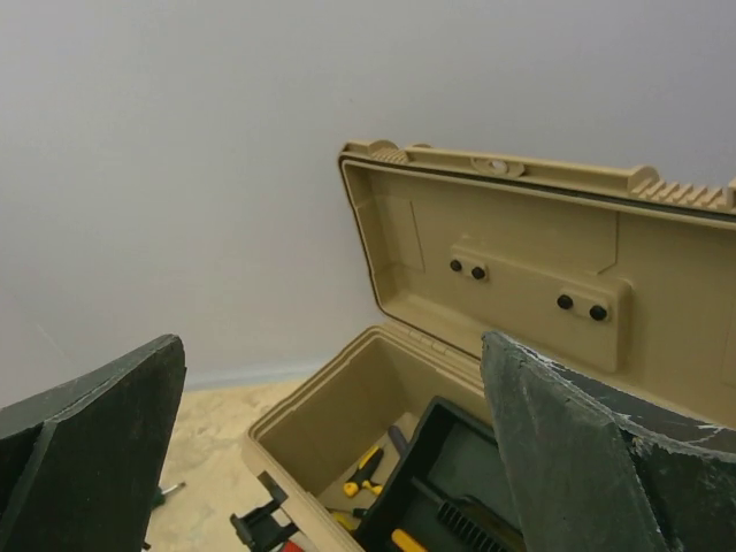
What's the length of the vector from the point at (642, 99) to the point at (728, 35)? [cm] 8.6 cm.
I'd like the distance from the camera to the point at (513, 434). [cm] 12.2 cm.
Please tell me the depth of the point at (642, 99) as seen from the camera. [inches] 21.8 in.
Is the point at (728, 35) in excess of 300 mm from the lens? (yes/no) Yes.
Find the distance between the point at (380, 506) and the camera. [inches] 22.6 in.
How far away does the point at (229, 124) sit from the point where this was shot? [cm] 63.1 cm.
